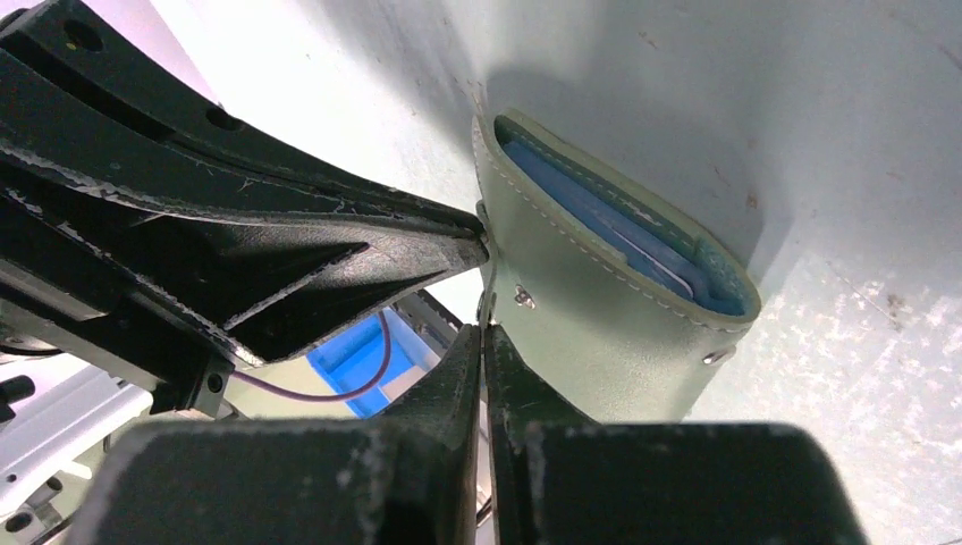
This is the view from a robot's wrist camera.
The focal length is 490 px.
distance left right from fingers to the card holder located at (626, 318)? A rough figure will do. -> Looks like 3 centimeters to the right.
